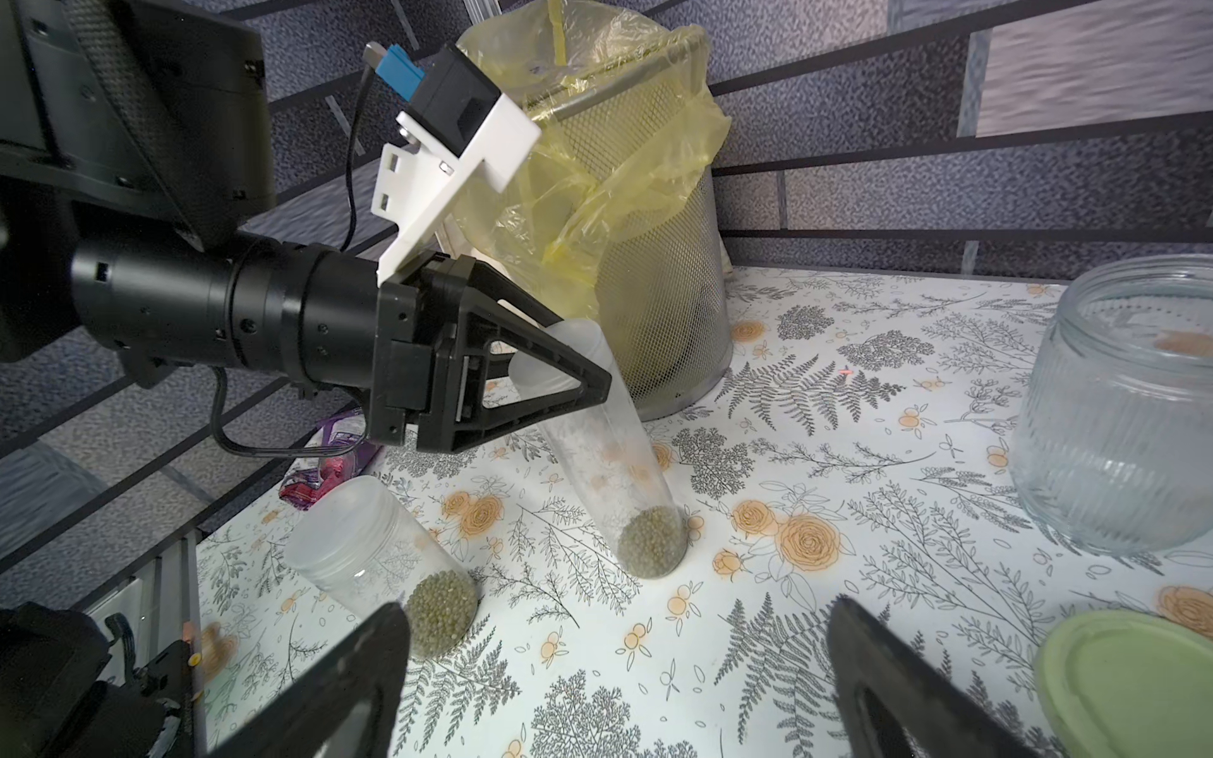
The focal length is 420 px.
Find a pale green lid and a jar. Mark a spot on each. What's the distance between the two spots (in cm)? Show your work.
Pale green lid: at (1109, 703), depth ≈ 19.1 cm
Jar: at (1114, 435), depth ≈ 19.7 cm
Gap across the image ≈ 11.3 cm
Depth gap = 19.7 - 19.1 = 0.6 cm
Distance = √(gap across the image² + depth gap²) = √(11.3² + 0.6²) = 11.3 cm
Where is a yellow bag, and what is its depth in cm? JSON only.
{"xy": [651, 124], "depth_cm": 27.9}
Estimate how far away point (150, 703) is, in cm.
33.8
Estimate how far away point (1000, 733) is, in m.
0.063
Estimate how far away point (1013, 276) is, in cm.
44.4
